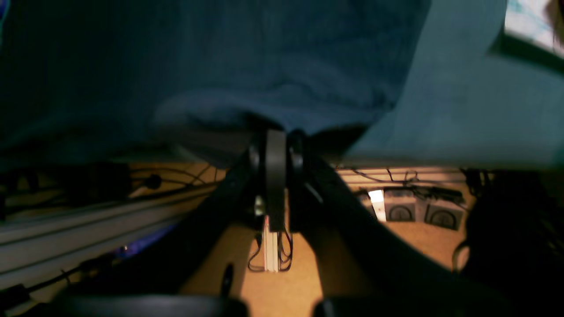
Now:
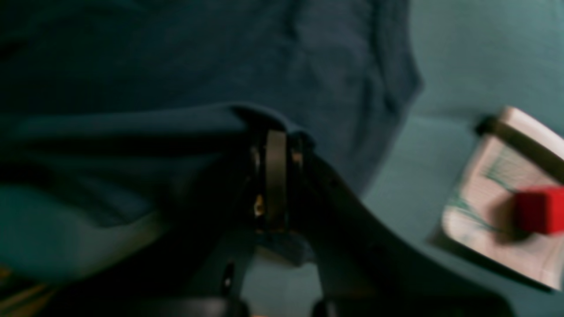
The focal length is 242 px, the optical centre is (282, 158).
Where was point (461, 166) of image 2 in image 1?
out of view
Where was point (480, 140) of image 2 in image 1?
out of view
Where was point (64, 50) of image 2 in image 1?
out of view
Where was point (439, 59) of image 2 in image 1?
out of view
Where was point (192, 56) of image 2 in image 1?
out of view
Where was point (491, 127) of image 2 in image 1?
out of view
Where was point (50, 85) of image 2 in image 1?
out of view
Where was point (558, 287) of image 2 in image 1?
out of view
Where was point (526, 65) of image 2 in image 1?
out of view
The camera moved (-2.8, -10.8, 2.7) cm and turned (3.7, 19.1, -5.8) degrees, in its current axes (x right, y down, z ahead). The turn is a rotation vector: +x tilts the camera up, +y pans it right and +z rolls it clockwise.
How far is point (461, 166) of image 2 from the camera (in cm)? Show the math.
Same point in image 1: out of view, so can't triangulate
Depth ≈ 18.1 cm
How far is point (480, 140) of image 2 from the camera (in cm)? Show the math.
Same point in image 1: out of view, so can't triangulate
Depth ≈ 18.1 cm
